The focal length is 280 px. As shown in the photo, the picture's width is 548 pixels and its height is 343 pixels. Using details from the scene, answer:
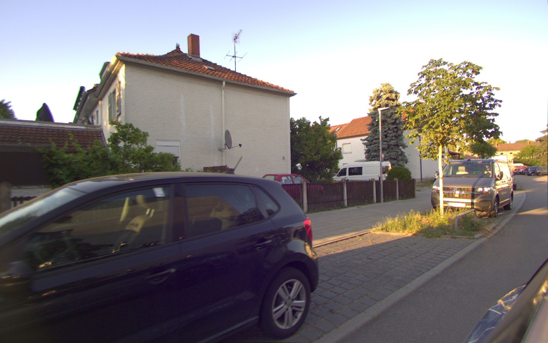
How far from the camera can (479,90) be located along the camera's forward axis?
7.48 meters

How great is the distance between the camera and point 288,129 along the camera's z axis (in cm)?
1585

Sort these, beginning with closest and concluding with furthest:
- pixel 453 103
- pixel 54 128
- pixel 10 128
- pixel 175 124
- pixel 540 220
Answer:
pixel 453 103, pixel 540 220, pixel 175 124, pixel 10 128, pixel 54 128

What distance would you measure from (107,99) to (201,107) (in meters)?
5.26

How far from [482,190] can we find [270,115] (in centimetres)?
970

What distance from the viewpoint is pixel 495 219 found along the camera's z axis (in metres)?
8.62

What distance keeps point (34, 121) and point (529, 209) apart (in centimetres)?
2191

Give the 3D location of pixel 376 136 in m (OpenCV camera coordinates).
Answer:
(11.06, -3.13, 29.39)

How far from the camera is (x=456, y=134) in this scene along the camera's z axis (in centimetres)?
761

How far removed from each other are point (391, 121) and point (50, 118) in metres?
26.4

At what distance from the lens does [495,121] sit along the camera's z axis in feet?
26.2

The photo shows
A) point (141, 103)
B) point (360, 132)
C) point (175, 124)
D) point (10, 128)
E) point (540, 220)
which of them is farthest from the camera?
point (360, 132)

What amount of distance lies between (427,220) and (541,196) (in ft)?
44.3

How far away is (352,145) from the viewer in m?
37.2

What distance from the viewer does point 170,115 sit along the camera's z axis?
11.9 m

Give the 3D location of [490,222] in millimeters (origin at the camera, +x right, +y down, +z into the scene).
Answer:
(6008, 1421, 7739)

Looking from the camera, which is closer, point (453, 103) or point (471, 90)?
point (453, 103)

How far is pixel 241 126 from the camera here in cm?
1398

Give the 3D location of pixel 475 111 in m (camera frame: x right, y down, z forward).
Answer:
(5.32, -1.41, 7.33)

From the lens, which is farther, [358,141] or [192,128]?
[358,141]

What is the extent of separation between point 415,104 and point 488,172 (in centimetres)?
540

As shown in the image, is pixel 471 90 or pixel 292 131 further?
pixel 292 131

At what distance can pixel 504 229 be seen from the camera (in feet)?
23.8
